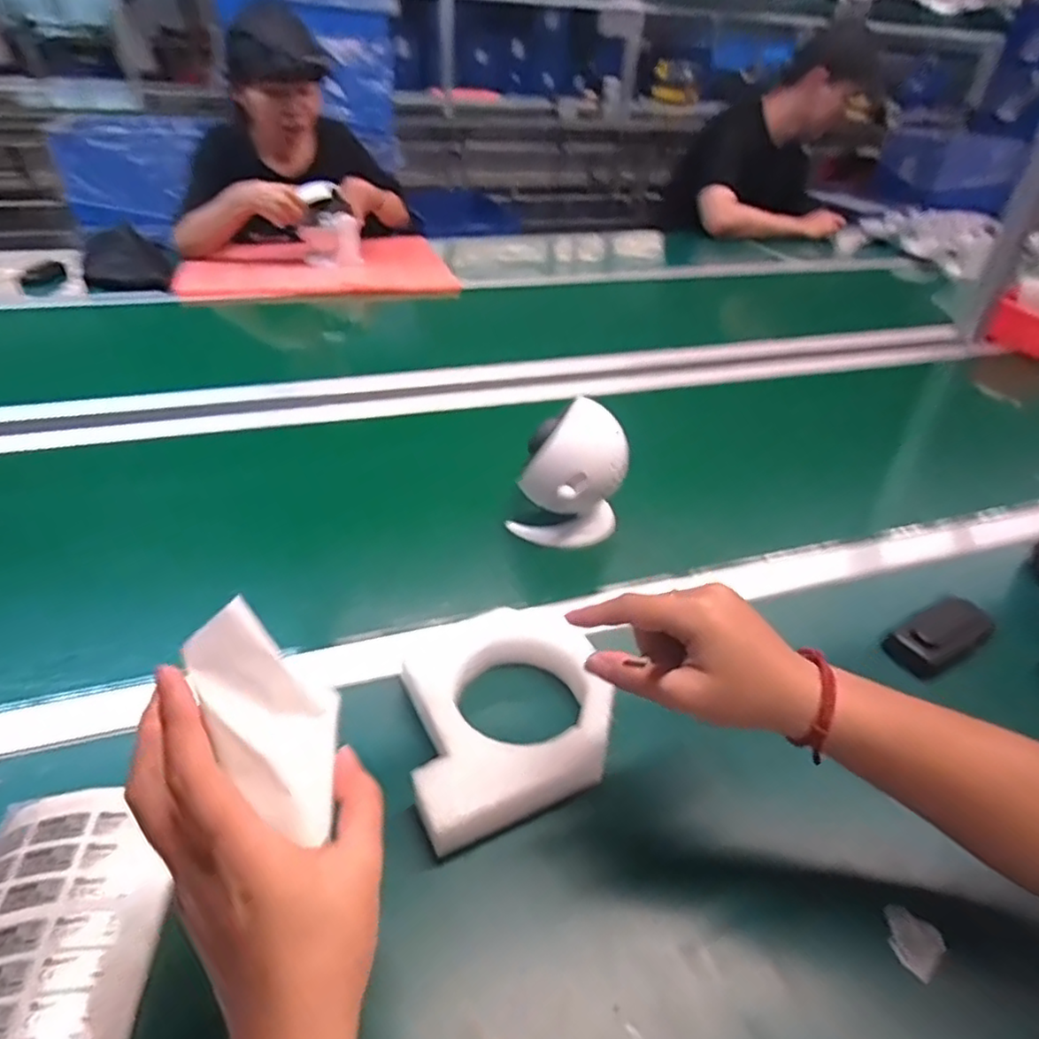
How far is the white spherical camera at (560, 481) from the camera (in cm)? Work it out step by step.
Edges: (590, 398), (546, 547)
True size ≈ 15.9 cm
Size in the image = √((590 − 546)² + (547 − 398)²) = 155 px
Focal length ≈ 650 px
Depth = focal length × true size / size in the image = 650 × 15.9 / 155 = 66.7 cm
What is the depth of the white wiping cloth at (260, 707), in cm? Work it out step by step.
Edges: (180, 650), (332, 826)
True size ≈ 10.4 cm
Size in the image = √((332 − 180)² + (826 − 650)²) = 233 px
Depth = focal length × true size / size in the image = 650 × 10.4 / 233 = 29.0 cm
